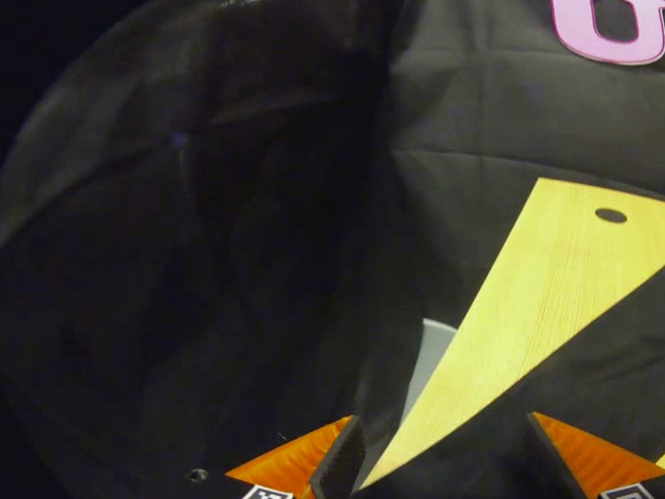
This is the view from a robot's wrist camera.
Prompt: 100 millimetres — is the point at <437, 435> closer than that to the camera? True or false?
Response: false

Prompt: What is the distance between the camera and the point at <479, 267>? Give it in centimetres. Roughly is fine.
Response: 87

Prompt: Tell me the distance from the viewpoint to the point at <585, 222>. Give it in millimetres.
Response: 336

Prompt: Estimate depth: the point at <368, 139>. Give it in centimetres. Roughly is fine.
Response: 71

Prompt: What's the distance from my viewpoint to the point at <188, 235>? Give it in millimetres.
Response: 329

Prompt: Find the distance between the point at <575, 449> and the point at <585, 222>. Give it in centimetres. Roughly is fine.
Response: 40

